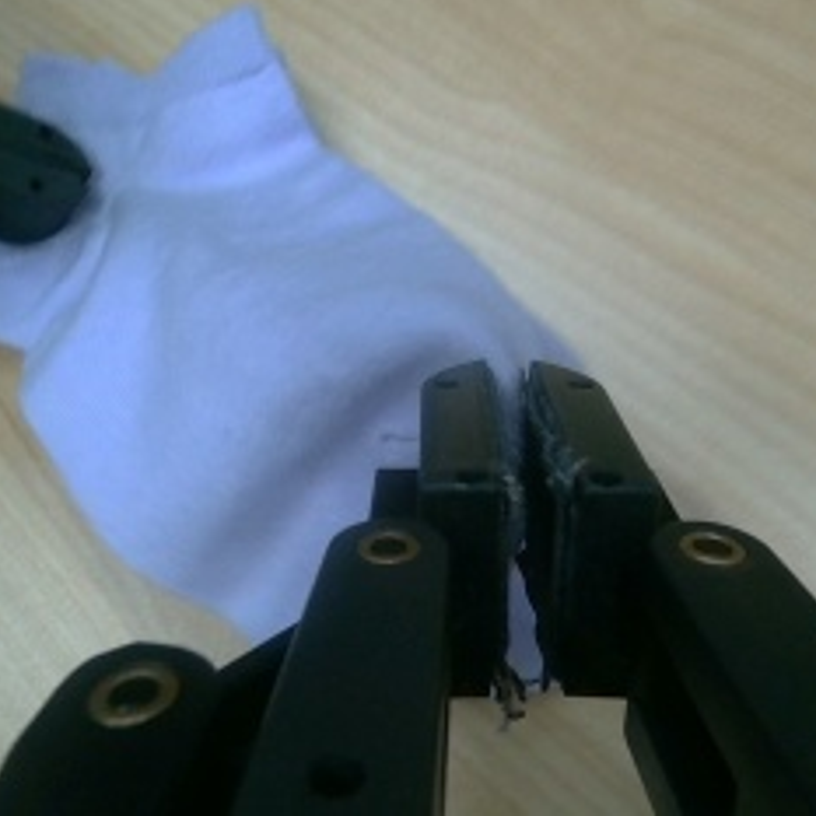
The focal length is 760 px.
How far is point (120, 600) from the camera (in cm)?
15.2
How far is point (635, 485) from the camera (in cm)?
7.5
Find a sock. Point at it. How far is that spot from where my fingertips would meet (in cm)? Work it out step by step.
Where the fingertips would meet: at (489, 439), depth ~ 11.2 cm
Sock: at (246, 299), depth ~ 13.8 cm
Ahead = object depth - fingertip depth = 13.8 - 11.2 = 2.6 cm
Right of the fingertips ~ -4.2 cm
Down from the fingertips ~ -2.4 cm
Total distance = sqrt(ahead**2 + right**2 + down**2) = sqrt(2.6**2 + (-4.2)**2 + (-2.4)**2) = 5.5 cm
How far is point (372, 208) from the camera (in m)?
0.167
